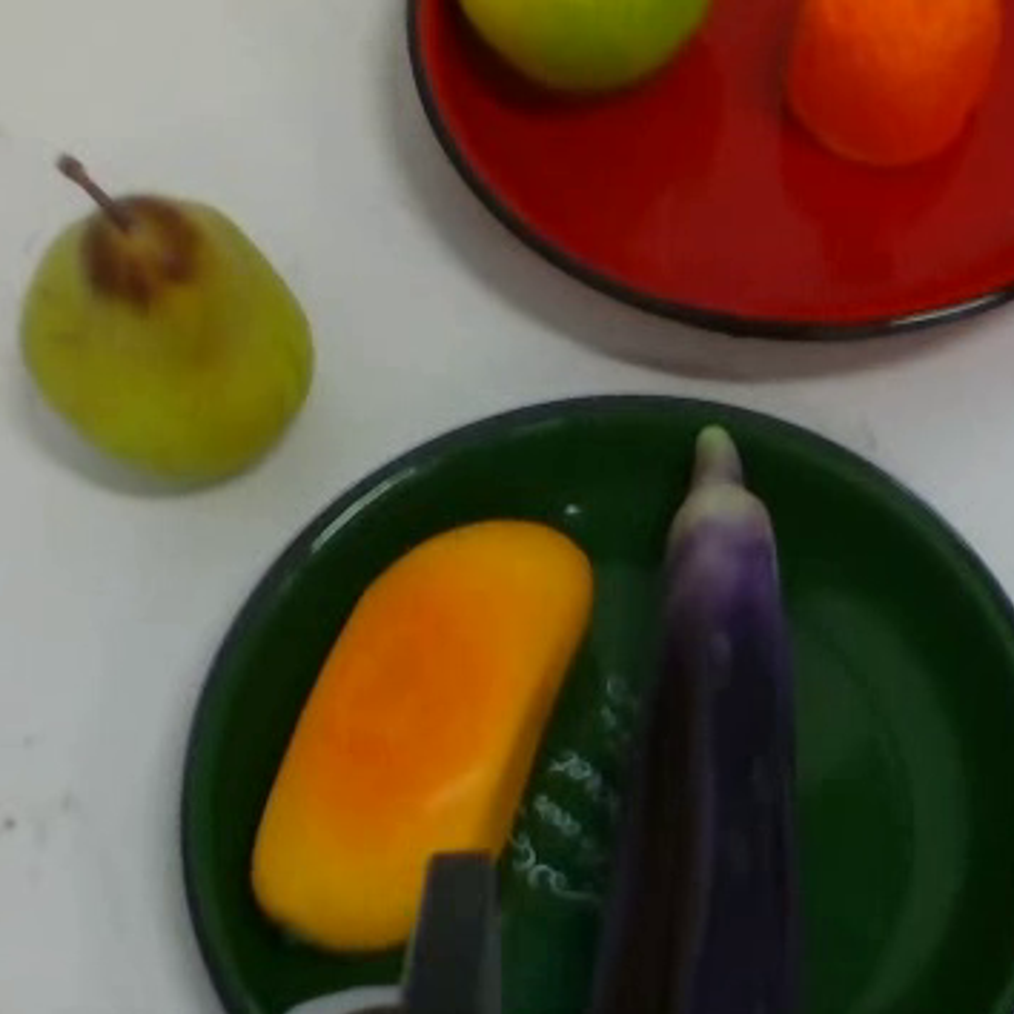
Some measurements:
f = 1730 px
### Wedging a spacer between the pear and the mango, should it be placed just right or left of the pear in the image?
right

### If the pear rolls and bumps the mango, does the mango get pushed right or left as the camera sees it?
right

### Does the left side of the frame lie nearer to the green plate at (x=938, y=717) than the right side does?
no

